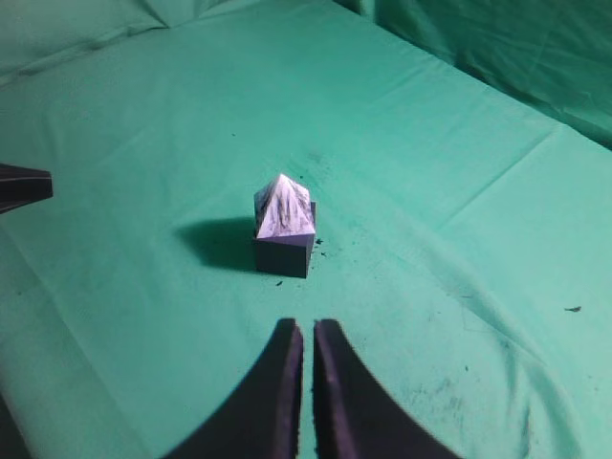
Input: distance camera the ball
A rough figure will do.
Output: I don't see a ball.
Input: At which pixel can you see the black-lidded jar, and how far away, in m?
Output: The camera can't see the black-lidded jar from here.
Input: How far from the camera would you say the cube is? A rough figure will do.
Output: The camera is 0.47 metres from the cube.
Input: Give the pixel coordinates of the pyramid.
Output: (284,207)
